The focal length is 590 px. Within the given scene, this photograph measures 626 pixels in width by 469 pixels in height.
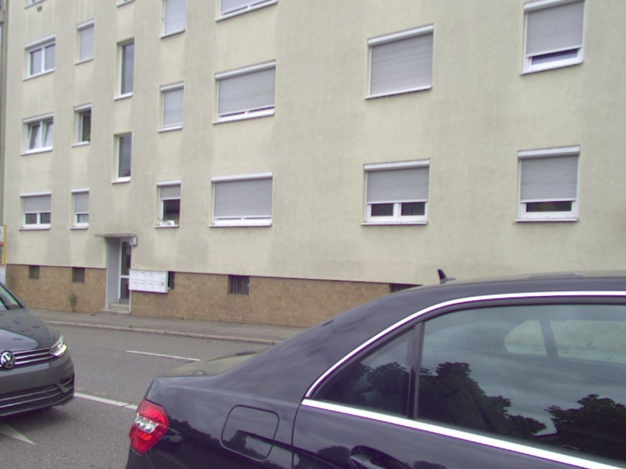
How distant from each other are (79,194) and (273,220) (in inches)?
345

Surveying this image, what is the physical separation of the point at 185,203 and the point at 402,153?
690 centimetres

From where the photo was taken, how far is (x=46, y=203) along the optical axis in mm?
21731

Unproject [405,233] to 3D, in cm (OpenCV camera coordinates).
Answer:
(205, 0, 1362)

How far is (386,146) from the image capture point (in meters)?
14.0

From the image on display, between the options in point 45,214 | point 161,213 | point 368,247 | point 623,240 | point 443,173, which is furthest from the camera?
point 45,214

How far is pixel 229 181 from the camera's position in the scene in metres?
16.5

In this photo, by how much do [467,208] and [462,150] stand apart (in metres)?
1.21

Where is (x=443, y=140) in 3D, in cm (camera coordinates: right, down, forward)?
(278, -197, 1329)

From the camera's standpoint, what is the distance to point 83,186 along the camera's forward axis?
66.5 feet

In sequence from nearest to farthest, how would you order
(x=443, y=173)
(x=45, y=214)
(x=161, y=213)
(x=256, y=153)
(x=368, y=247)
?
(x=443, y=173), (x=368, y=247), (x=256, y=153), (x=161, y=213), (x=45, y=214)

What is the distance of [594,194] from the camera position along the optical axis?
38.3 feet

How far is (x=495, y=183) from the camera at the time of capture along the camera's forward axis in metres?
12.6

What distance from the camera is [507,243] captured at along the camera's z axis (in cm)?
1242

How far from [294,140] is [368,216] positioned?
9.42 ft

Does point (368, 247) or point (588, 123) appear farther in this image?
point (368, 247)

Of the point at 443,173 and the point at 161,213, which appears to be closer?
the point at 443,173

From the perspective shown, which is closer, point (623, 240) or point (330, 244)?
point (623, 240)

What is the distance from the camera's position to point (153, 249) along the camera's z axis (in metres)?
18.1

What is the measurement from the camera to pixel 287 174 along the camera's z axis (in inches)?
610

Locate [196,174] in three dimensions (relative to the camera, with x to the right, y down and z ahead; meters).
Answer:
(-3.47, -1.72, 17.28)

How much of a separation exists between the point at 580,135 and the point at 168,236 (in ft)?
37.2

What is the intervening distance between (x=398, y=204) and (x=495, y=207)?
2.21 meters
